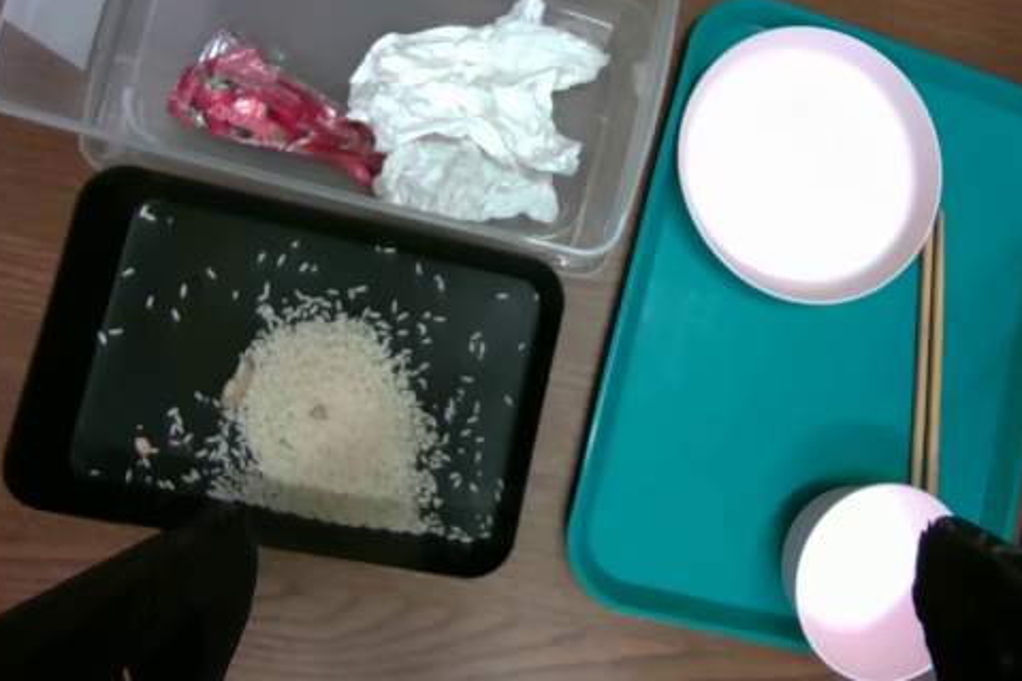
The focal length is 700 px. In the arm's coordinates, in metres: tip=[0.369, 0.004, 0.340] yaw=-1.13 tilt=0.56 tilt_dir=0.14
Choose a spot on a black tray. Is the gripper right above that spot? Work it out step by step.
Black tray: pixel (109, 378)
Spot straight below the gripper: (483, 395)
Offset right in the picture: about -0.216 m
Offset up in the picture: about 0.009 m
Picture right, in the arm's axes = (cos(yaw), sin(yaw)) = (cos(-1.13), sin(-1.13)) = (0.427, -0.904)
Picture up, in the arm's axes = (-sin(yaw), cos(yaw)) = (0.904, 0.427)
Move = offset right * picture right + offset up * picture up = -0.216 * (0.427, -0.904) + 0.009 * (0.904, 0.427) = (-0.084, 0.199) m
New position = tip + move = (0.369, 0.004) + (-0.084, 0.199) = (0.285, 0.203) m
Length of the move = sqrt((-0.084)^2 + 0.199^2) = 0.216 m
Lined up (within 0.02 m)? 0.216 >= 0.02, so no
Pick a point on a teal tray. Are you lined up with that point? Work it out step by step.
Teal tray: pixel (754, 404)
Spot straight below the gripper: (483, 395)
Offset right in the picture: about 0.179 m
Offset up in the picture: about -0.007 m
Picture right, in the arm's axes = (cos(yaw), sin(yaw)) = (cos(-1.13), sin(-1.13)) = (0.427, -0.904)
Picture up, in the arm's axes = (-sin(yaw), cos(yaw)) = (0.904, 0.427)
Move = offset right * picture right + offset up * picture up = 0.179 * (0.427, -0.904) + (-0.007) * (0.904, 0.427) = (0.070, -0.165) m
New position = tip + move = (0.369, 0.004) + (0.070, -0.165) = (0.439, -0.161) m
Length of the move = sqrt(0.070^2 + (-0.165)^2) = 0.179 m
Lined up (within 0.02 m)? 0.179 >= 0.02, so no
